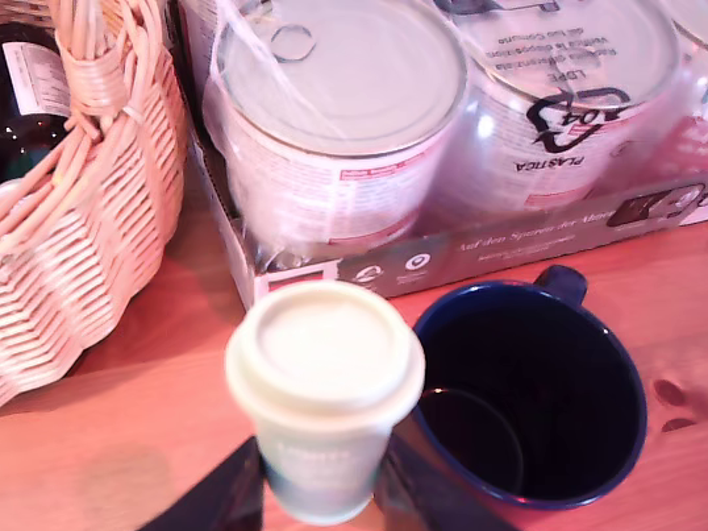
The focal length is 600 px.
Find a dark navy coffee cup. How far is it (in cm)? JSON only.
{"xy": [533, 402], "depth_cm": 24.9}
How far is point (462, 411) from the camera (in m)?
0.27
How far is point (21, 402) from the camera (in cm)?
27.3
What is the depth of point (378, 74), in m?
0.22
